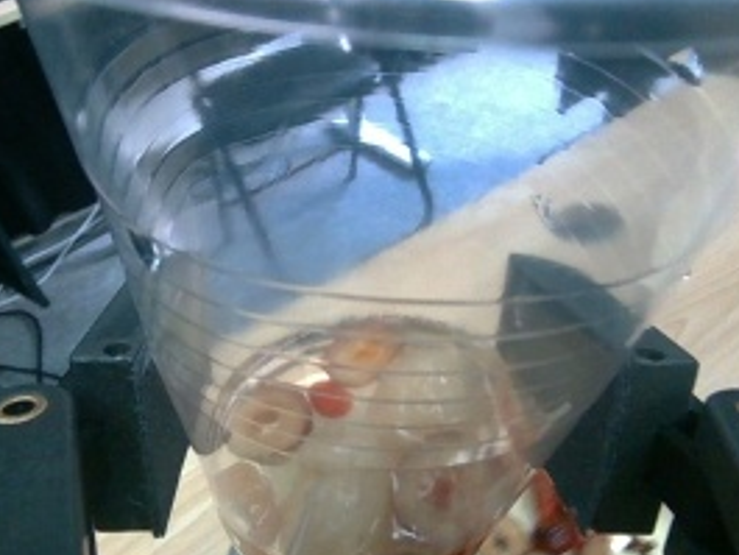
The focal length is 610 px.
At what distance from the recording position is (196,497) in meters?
0.322

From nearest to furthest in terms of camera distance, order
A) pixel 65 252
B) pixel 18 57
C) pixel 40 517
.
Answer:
pixel 40 517 < pixel 18 57 < pixel 65 252

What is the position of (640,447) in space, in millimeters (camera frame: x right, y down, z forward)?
(36, 23, 85)

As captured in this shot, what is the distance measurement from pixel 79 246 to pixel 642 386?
196.3cm

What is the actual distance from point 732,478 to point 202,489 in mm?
305

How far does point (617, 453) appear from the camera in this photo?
8.5 centimetres

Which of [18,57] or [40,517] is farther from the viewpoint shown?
[18,57]

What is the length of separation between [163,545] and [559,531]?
0.222m

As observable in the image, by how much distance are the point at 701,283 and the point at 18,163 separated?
1866 mm

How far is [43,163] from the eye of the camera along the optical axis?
5.784ft

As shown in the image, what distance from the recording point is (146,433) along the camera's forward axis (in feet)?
0.250

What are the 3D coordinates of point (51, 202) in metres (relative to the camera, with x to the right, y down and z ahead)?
(-1.035, -0.245, 1.850)

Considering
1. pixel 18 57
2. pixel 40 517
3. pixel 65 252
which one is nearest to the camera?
pixel 40 517

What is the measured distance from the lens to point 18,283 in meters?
1.359

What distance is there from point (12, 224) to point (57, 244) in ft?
0.493

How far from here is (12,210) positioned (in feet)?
5.809

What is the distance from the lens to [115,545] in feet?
1.005

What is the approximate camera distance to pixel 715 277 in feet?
1.277

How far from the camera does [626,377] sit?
83mm

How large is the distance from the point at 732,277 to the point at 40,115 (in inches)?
71.91

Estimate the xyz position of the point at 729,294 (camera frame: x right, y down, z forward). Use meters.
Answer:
(0.207, 0.010, 0.377)

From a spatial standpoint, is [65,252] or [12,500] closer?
[12,500]

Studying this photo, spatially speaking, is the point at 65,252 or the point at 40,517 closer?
the point at 40,517
